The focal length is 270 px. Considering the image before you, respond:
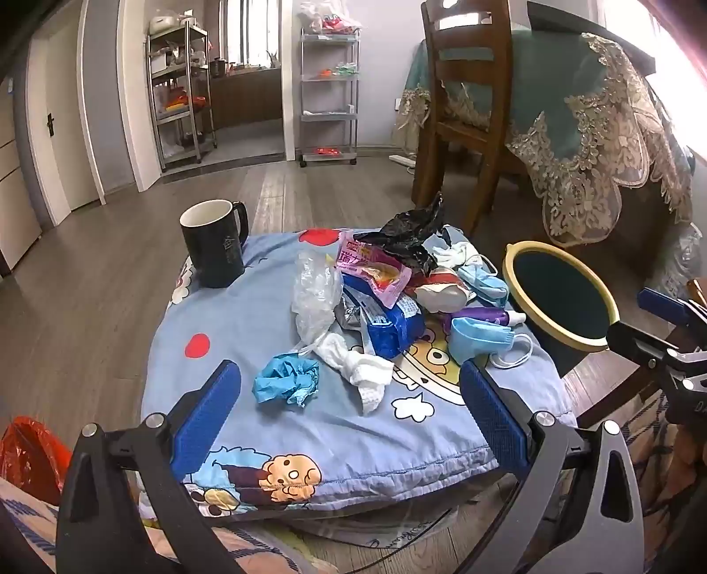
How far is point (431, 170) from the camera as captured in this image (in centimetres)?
92.1

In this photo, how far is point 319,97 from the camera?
134.7cm

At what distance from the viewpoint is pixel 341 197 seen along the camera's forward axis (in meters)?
1.17

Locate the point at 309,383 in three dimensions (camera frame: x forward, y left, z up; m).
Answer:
(0.257, 0.040, -0.094)

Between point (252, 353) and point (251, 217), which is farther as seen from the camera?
point (251, 217)

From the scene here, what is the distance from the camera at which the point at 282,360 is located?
256mm

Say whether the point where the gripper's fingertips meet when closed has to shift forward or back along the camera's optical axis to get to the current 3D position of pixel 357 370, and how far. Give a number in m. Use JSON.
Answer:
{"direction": "forward", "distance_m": 0.118}

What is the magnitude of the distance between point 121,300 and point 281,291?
72.2cm

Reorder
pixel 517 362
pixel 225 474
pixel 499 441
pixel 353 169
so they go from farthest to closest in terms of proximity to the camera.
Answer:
pixel 353 169 → pixel 517 362 → pixel 225 474 → pixel 499 441

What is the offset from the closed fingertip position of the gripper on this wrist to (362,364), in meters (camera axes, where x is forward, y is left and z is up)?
(0.122, -0.012, -0.036)

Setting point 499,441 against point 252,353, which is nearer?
point 499,441

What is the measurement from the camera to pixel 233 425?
0.23 metres

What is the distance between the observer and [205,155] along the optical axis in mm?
1962

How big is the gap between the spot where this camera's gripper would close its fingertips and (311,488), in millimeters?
149

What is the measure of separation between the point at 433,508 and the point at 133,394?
0.66m

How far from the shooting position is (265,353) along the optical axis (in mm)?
299

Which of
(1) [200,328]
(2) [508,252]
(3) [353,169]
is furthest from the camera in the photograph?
(3) [353,169]

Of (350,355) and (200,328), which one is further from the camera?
(200,328)

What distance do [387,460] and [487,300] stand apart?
0.26 metres

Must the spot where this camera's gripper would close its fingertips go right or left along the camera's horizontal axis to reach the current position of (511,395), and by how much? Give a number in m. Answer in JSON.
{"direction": "right", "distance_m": 0.056}

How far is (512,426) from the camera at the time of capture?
0.07 metres

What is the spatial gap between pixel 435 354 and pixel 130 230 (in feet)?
4.77

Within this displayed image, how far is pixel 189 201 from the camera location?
120.5 centimetres

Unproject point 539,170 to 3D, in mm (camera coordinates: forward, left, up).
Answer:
(446, -412, 259)

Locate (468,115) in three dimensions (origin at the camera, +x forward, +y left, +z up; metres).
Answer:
(0.647, -0.359, 0.531)

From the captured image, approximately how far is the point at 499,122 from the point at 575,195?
0.927ft

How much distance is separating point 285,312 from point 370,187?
107.5 centimetres
